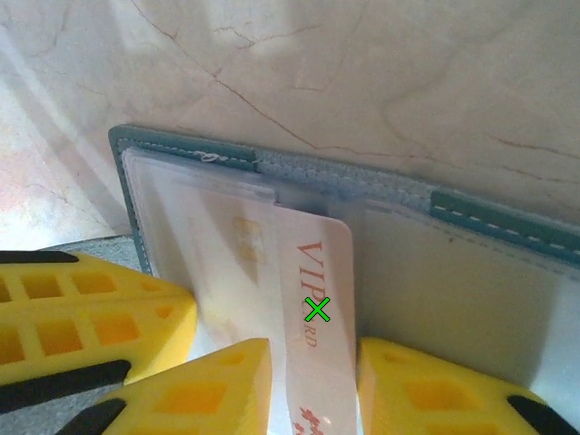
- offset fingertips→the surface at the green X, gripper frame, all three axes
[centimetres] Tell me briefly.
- 0.1 cm right, 1.5 cm up and 0.0 cm forward, relative to the hand.
